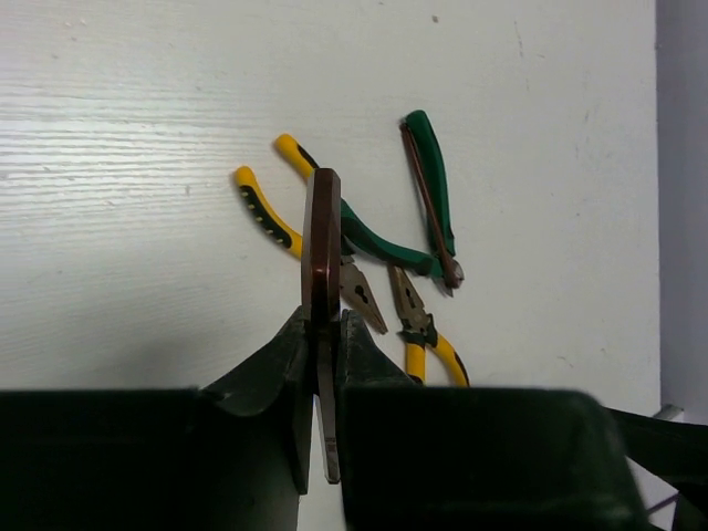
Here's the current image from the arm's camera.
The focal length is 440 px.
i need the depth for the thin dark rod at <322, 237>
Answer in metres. 0.107
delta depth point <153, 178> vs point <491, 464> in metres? 0.224
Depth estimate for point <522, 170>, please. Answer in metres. 0.429
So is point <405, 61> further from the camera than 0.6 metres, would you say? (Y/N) N.
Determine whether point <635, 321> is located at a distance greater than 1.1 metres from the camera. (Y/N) N.
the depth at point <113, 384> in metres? 0.251
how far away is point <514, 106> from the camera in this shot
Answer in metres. 0.417
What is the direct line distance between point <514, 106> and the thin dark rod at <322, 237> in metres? 0.384
